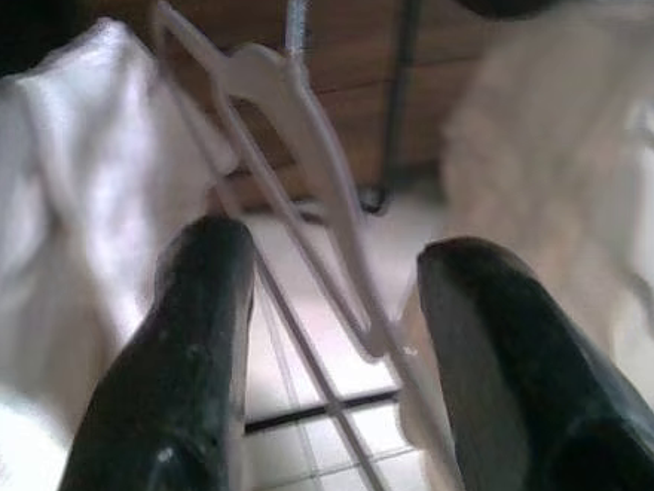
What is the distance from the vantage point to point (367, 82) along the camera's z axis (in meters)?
0.819

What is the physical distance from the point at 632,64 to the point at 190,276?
30.0cm

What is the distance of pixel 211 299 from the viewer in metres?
0.072

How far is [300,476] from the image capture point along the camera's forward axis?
836 millimetres

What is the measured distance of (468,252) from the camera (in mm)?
93

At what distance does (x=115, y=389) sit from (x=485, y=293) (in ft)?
0.156

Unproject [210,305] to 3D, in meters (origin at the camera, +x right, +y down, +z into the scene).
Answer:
(-0.014, 0.007, 0.071)

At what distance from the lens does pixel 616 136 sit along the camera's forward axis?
0.316 metres

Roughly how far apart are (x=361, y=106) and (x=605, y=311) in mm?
578

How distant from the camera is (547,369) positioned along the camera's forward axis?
68mm

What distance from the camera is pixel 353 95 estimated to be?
826mm

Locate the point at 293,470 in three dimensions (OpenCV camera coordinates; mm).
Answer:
(-47, 303, 839)

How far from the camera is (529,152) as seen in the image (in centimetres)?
37.9

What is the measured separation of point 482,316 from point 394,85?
801mm
